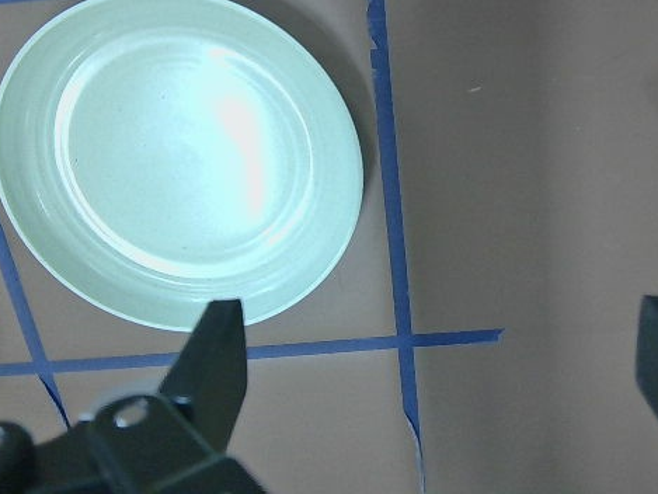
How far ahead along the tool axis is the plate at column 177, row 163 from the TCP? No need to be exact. Something like 0.21m.
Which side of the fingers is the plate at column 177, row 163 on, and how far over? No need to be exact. About 0.14m to the left, I think.
